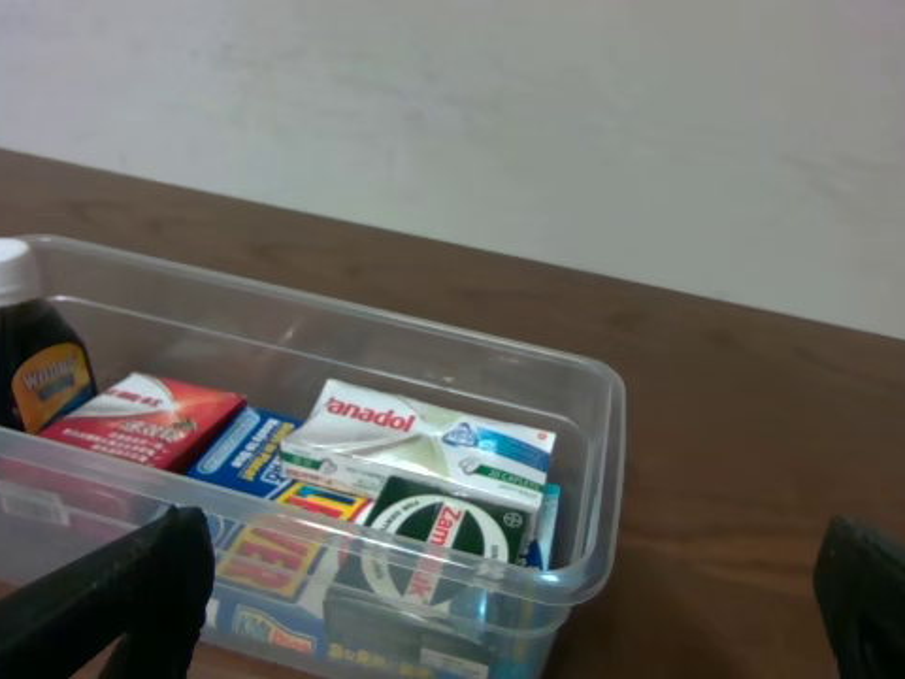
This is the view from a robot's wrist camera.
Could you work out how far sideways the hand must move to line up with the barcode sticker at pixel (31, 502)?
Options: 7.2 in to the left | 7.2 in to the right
7.2 in to the left
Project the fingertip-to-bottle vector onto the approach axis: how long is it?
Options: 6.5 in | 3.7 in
6.5 in
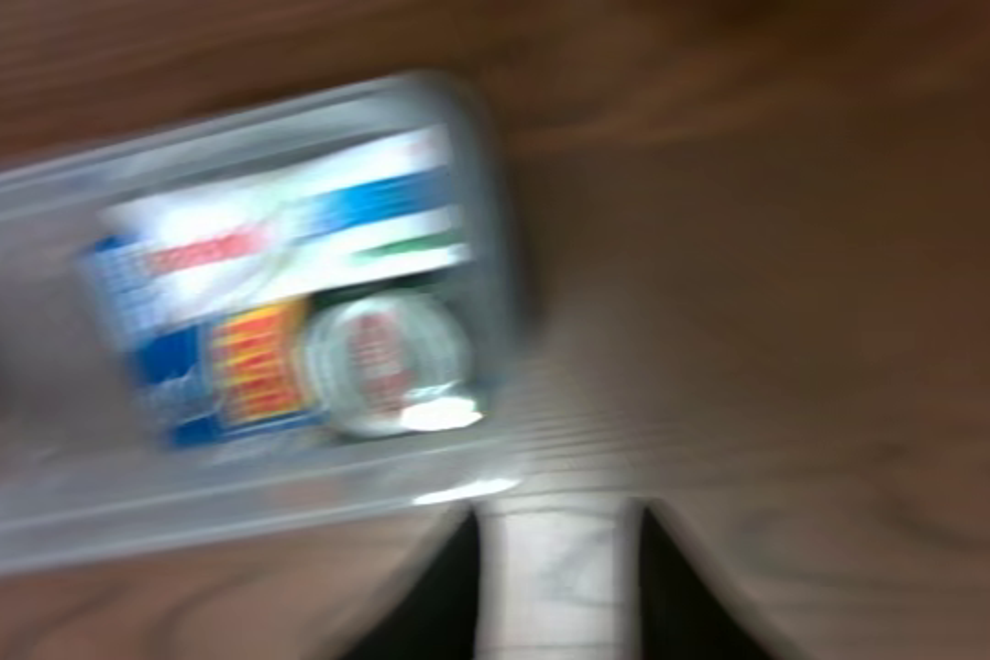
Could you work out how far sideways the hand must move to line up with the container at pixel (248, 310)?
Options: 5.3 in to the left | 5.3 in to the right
5.3 in to the left
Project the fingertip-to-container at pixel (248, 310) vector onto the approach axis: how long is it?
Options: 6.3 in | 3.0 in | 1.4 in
6.3 in
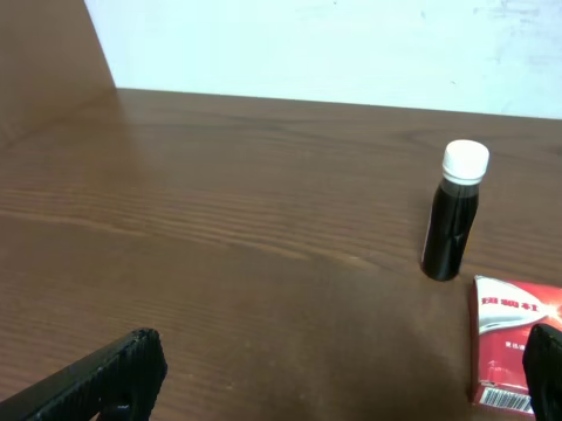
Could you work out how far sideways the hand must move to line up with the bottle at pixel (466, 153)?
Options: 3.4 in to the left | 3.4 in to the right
3.4 in to the right
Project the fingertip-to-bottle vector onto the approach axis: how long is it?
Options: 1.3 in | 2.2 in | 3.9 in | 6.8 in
6.8 in
